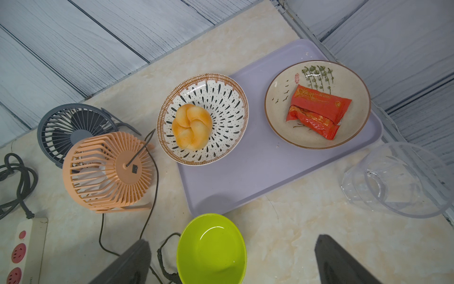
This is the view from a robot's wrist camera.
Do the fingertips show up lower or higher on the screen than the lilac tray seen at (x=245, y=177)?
lower
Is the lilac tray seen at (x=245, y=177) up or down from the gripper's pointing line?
down
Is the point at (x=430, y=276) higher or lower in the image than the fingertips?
lower
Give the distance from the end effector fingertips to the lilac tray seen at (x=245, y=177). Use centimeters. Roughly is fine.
22 centimeters
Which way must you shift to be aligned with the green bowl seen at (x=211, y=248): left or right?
left
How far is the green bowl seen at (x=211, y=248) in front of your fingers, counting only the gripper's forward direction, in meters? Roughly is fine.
0.12 meters
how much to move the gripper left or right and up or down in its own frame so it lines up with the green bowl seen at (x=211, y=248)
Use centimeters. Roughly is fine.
3 centimeters left and 18 centimeters down
